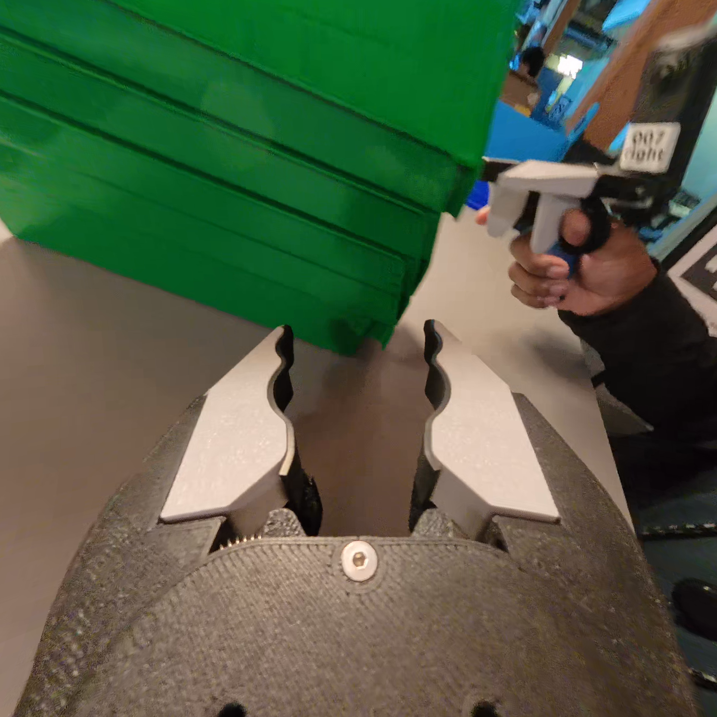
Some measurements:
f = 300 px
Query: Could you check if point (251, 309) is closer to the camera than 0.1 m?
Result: No
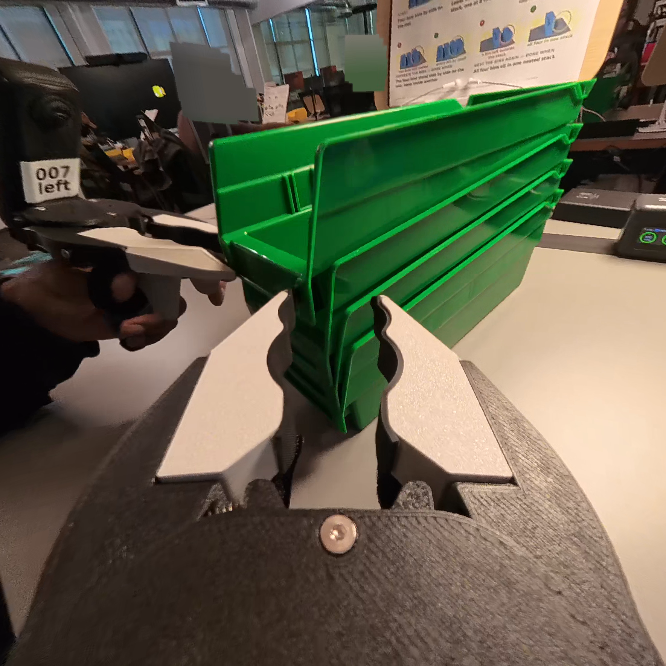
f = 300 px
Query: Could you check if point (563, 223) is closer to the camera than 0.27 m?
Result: No
